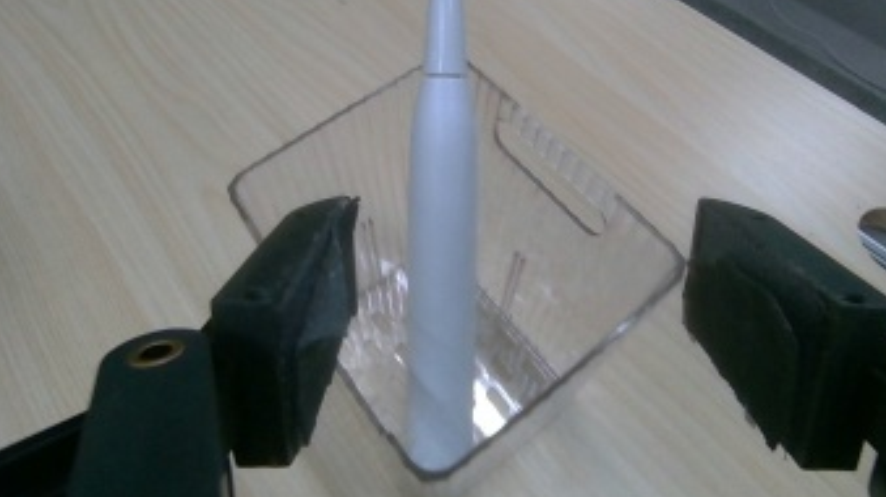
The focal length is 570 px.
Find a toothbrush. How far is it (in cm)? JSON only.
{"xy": [445, 139], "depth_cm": 19.0}
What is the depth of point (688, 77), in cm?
38.4
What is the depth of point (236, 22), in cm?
38.5
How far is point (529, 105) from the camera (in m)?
0.358
